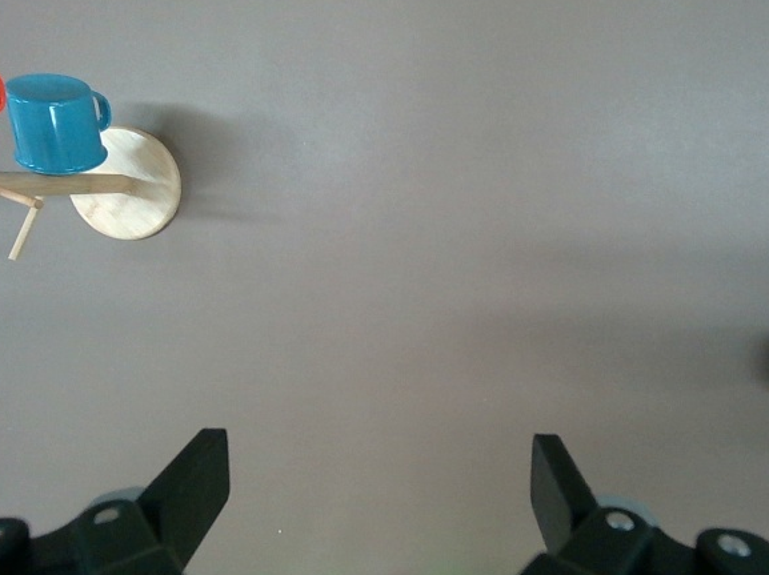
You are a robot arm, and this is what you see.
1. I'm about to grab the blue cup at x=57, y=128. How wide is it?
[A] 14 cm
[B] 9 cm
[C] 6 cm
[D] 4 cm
[B]
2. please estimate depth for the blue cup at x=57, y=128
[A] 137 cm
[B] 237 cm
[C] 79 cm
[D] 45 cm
[D]
